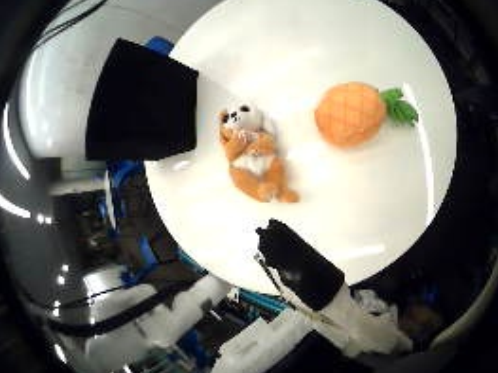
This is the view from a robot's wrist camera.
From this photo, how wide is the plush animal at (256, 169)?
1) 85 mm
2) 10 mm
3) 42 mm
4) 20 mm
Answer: 1
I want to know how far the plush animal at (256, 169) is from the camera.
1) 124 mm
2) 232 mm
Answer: 2
